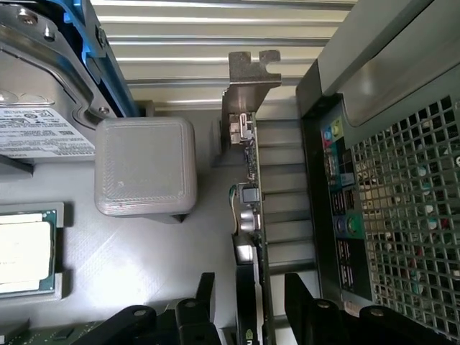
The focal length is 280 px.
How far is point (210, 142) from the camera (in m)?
0.226
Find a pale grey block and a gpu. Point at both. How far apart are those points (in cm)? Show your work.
Pale grey block: at (143, 164), depth ≈ 7.8 cm
Gpu: at (250, 208), depth ≈ 14.3 cm
Gap in the image plane ≈ 4.0 cm
Depth gap = 14.3 - 7.8 = 6.5 cm
Straight-line distance = √(gap in the image plane² + depth gap²) = √(4.0² + 6.5²) = 7.6 cm
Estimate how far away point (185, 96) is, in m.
0.239
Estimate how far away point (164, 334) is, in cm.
9.2
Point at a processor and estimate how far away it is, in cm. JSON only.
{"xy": [25, 249], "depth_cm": 18.2}
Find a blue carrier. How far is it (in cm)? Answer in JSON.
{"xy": [117, 70], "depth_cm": 12.7}
